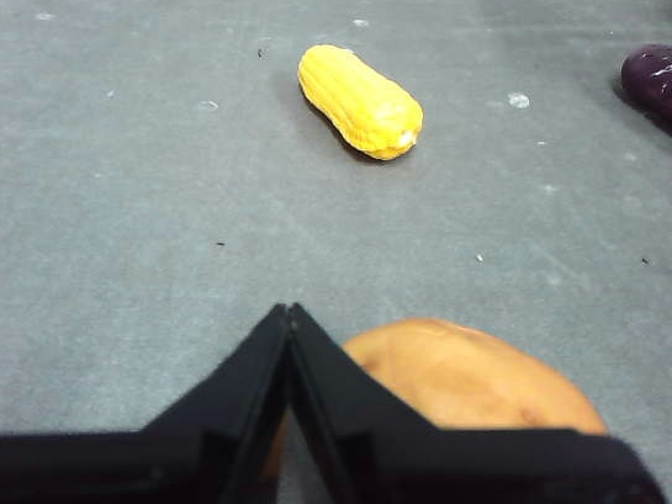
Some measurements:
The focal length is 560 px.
- Where is the dark purple eggplant seen at (650, 79) vertically relative to where my hand is pointing, in the wrist camera image in mm? Count up as positive.
= +18
- Report the potato seen at (463, 375)'s offset above or below the gripper's aim line in the end effector's frame. Measure in mm. Use signs: + is up.
= -16
- What distance along the pointing axis separates the jaws from the dark purple eggplant seen at (650, 79) in mm?
= 298
- From the wrist camera's point of view, how high or low is the yellow lumpy fruit seen at (363, 100) relative to the gripper's aim in mm? Use signs: + is up.
= +14
- The potato seen at (463, 375) sits on which side of the fingers, left or right?
= right
- The yellow lumpy fruit seen at (363, 100) is to the right of the end effector, true?
= Yes.
- Is the dark purple eggplant seen at (650, 79) positioned to the left or right of the gripper in this frame?
= right
